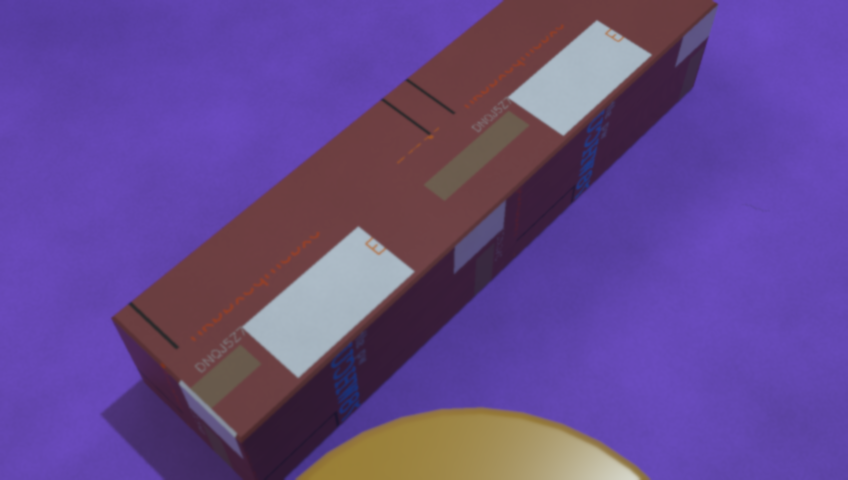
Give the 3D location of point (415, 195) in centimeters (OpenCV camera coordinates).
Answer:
(-0.2, -1.2, 28.5)

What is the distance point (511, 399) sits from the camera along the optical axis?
29.5cm

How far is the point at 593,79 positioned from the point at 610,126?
0.02m

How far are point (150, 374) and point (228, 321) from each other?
31 millimetres

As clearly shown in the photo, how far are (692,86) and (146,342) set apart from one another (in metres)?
0.19

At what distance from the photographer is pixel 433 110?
0.985ft

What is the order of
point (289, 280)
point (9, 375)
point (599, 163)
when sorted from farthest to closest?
point (599, 163)
point (9, 375)
point (289, 280)

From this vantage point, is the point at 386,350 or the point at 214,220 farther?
the point at 214,220

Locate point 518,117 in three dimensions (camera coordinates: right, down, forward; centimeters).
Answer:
(2.6, -3.4, 29.9)

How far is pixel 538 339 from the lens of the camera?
305 mm

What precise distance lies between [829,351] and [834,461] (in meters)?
0.03

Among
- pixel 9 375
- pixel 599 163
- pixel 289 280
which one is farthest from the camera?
pixel 599 163

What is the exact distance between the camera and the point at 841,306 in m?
0.31

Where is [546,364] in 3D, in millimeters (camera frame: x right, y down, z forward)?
(34, 34, 300)

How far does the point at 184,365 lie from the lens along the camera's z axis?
0.848ft

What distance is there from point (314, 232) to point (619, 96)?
0.10 m

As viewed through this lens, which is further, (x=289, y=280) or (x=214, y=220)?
(x=214, y=220)

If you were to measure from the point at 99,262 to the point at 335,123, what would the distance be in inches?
3.34

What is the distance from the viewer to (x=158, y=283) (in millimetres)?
271

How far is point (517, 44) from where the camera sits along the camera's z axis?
1.028 ft

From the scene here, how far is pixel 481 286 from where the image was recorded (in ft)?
1.02

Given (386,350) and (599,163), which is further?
(599,163)

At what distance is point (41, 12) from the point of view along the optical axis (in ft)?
1.23
